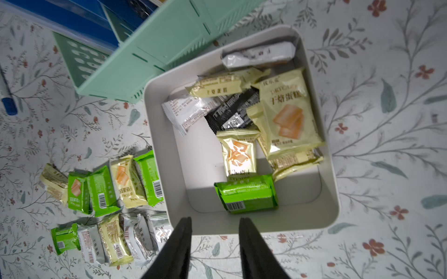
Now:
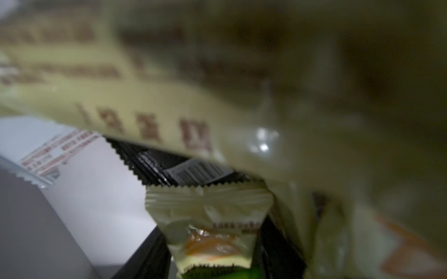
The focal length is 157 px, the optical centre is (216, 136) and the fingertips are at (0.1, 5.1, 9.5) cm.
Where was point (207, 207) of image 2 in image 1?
[236, 135]
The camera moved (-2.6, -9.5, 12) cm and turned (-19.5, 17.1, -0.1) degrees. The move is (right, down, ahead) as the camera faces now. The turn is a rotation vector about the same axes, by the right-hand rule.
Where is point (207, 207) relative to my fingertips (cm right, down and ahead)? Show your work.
Same point in image 1: (236, 135)
Lens distortion: small
Corrected for the turn = (236, 135) rotated by (19.5, -17.1, 0.1) degrees = (188, 79)
Disparity in y = 79 − 207 = -128 px
Pixels from centre = 79 − 136 = -57 px
Depth = (focal length × move down − pixels from centre × move ahead) / disparity = (157 × (-9.5) − (-57) × 12) / (-128) = (-1491.5 − (-684)) / (-128) = -807.5 / (-128) = 6.3 cm
Right of the camera ≈ -0.4 cm
Down from the camera ≈ 2.7 cm
Offset = (right, down, depth) − fingertips = (-0.4, 2.7, 6.3) − (0.1, 5.1, 9.5) = (-0.5, -2.4, -3.2) cm
Between the fingers? no
